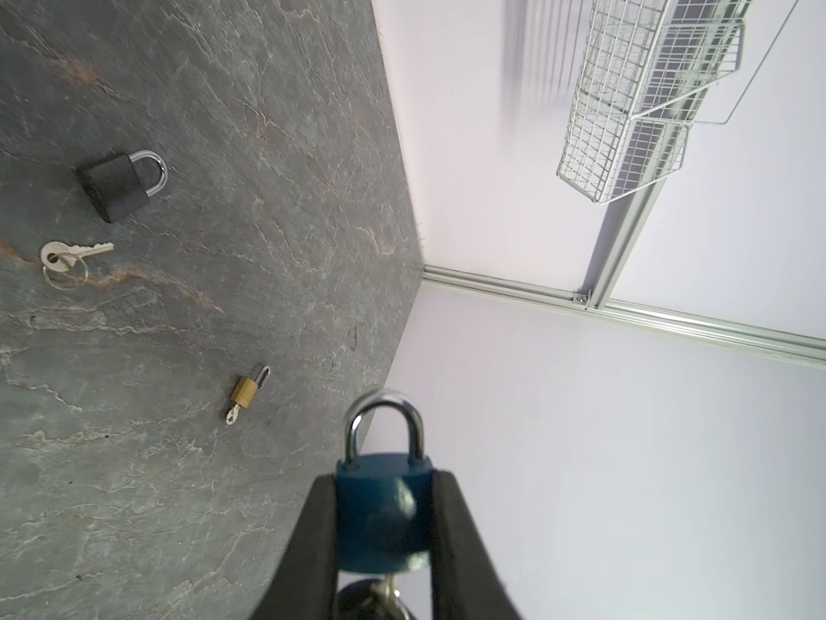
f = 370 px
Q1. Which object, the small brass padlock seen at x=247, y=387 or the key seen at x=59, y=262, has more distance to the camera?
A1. the small brass padlock

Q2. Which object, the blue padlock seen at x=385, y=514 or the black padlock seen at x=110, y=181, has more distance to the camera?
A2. the black padlock

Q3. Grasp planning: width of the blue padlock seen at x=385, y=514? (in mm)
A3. 23 mm

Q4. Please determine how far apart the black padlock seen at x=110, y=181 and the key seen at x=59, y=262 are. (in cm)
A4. 5.3 cm

